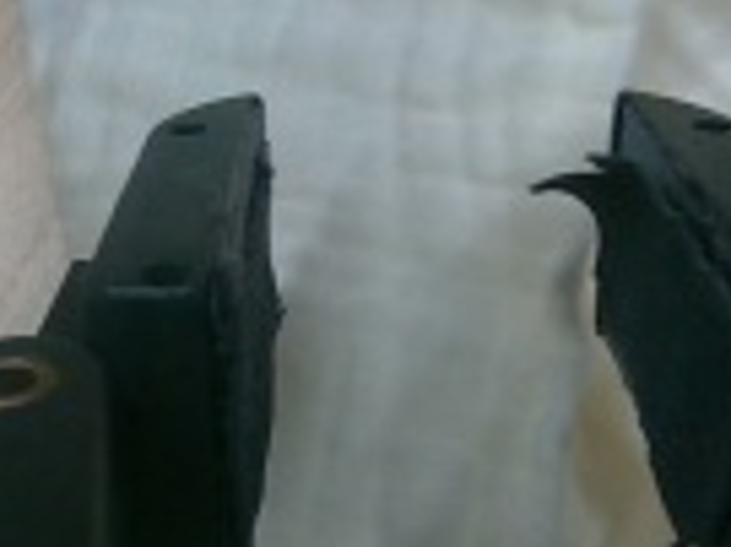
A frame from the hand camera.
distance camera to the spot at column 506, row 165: 12.9 centimeters
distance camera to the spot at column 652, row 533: 11.4 centimeters
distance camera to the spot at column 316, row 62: 13.6 centimeters
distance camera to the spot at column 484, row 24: 13.8 centimeters
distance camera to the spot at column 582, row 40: 13.7 centimeters
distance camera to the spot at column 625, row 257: 9.8 centimeters
